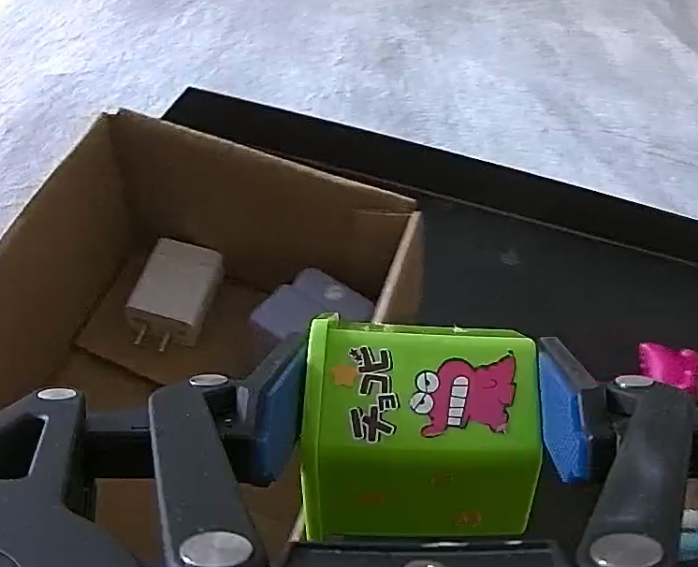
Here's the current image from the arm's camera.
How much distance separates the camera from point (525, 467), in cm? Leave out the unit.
12.0

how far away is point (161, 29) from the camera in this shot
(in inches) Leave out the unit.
20.8

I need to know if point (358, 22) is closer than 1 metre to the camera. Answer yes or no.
yes

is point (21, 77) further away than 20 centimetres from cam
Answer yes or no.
yes

